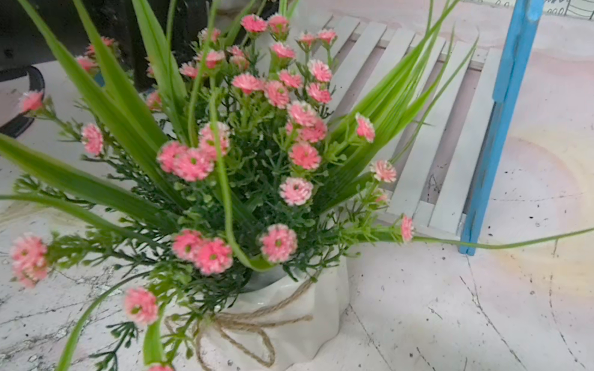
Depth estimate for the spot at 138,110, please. 6.4 in.
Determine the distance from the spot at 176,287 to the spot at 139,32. 4.6 in.
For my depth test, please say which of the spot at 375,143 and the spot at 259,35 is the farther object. The spot at 259,35.
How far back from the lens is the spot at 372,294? 10.3 in.
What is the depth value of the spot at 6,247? 13.4 in.
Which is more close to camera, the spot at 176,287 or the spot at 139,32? The spot at 176,287.
